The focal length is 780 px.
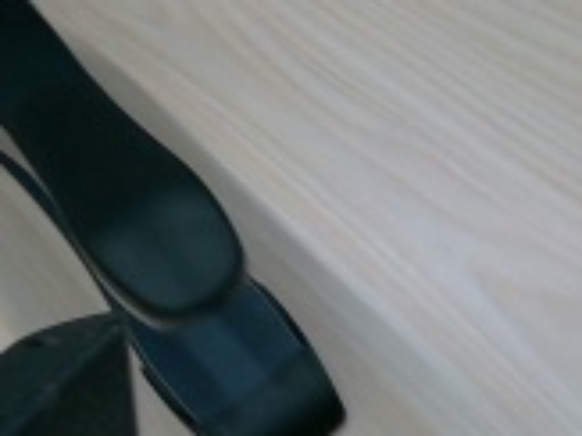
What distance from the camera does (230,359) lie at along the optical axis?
261mm

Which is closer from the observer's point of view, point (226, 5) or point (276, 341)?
point (276, 341)

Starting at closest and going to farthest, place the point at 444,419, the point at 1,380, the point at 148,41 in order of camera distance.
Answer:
1. the point at 1,380
2. the point at 444,419
3. the point at 148,41

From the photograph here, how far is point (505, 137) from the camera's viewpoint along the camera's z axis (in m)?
0.313

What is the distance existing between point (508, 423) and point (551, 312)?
45 millimetres

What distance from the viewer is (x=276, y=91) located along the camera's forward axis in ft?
1.151

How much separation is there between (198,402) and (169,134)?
0.134 m

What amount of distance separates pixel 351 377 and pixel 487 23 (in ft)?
0.594

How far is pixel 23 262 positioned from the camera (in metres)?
0.321

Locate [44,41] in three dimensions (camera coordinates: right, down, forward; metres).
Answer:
(-0.084, -0.060, 0.293)

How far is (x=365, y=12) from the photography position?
14.58 inches

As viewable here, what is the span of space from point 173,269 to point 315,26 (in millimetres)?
196

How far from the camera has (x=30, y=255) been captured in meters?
0.322

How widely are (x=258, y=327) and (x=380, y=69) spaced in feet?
0.459

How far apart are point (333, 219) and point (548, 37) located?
0.132m

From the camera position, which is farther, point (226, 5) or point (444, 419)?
point (226, 5)

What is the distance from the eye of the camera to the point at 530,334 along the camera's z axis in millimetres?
260

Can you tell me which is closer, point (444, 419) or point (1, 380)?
point (1, 380)

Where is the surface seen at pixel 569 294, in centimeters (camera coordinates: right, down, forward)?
(10.0, 2.7, 26.6)

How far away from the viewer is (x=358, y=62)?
0.352 m

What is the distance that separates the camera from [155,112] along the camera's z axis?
35.6cm

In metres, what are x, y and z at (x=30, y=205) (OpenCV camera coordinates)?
(-0.104, -0.004, 0.338)

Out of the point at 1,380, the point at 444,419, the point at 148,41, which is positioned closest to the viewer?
the point at 1,380
